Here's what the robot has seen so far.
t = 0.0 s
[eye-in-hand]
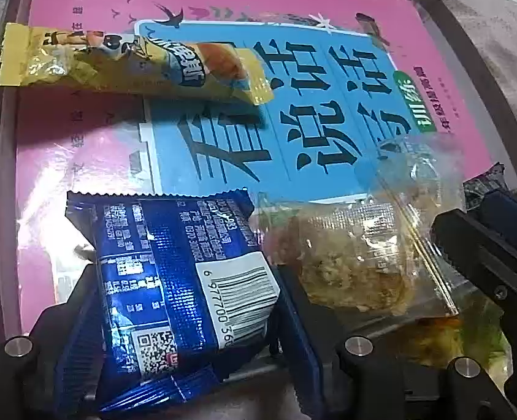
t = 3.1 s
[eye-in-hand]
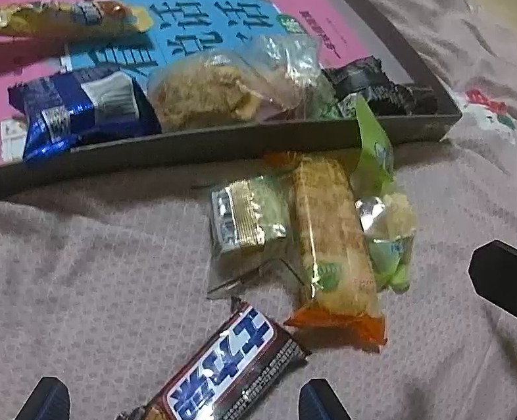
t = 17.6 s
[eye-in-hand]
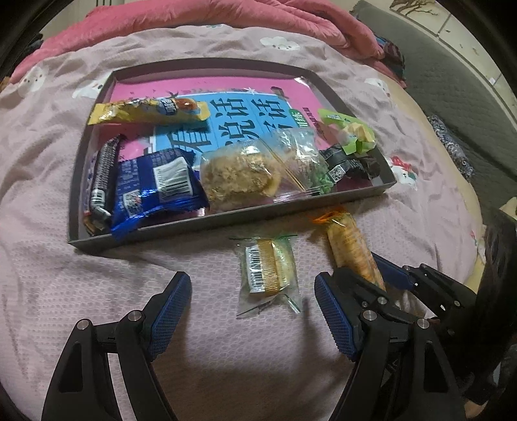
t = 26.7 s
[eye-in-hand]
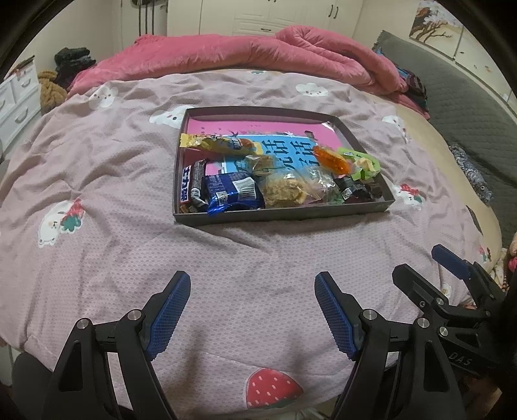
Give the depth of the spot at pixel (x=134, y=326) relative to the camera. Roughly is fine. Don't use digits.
sixty-four millimetres
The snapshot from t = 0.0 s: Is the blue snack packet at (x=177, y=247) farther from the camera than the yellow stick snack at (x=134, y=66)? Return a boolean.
false
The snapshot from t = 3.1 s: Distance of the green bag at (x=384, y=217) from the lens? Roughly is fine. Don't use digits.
one hundred ninety-five millimetres
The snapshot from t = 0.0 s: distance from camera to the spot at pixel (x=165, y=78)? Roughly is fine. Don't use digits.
one hundred forty-three millimetres
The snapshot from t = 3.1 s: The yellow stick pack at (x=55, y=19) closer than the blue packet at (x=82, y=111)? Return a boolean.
false
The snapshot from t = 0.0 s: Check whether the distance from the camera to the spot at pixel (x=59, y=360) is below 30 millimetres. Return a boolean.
false
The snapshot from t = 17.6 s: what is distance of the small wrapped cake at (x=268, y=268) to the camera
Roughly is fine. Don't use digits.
one hundred twenty-one millimetres
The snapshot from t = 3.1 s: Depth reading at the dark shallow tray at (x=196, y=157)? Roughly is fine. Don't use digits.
one hundred eighty-eight millimetres
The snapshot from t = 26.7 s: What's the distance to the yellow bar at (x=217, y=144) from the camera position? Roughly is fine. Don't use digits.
two hundred fifty-three millimetres
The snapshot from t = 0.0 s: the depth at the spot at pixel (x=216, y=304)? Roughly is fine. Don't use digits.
ninety-nine millimetres
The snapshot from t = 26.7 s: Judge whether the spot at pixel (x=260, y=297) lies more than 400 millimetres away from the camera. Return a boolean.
false
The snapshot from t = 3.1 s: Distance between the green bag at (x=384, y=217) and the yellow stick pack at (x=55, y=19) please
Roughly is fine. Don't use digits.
two hundred thirteen millimetres
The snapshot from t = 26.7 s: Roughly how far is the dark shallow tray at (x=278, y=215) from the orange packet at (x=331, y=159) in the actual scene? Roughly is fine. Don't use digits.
one hundred millimetres
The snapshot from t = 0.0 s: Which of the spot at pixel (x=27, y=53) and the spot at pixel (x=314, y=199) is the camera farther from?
the spot at pixel (x=314, y=199)
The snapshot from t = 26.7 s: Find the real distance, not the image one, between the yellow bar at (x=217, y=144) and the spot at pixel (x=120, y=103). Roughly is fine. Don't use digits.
three hundred thirty-two millimetres
